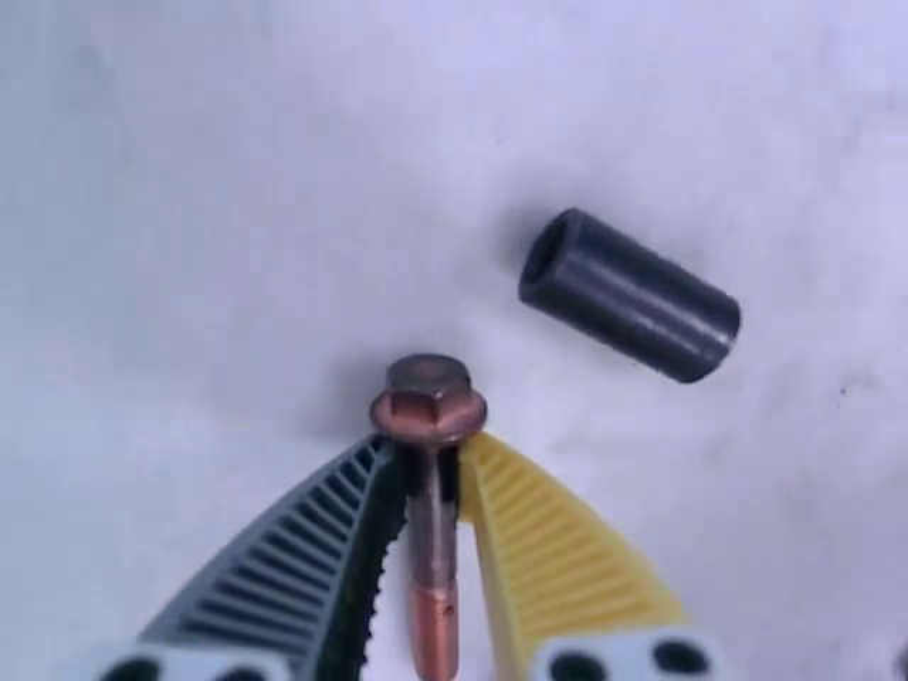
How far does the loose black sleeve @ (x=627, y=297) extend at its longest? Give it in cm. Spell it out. Four centimetres.
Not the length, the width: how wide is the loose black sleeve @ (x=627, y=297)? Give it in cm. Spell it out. Two centimetres.
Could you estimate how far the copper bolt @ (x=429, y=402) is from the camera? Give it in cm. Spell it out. Eleven centimetres.
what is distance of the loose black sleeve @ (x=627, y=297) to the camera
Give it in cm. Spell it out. Eleven centimetres.
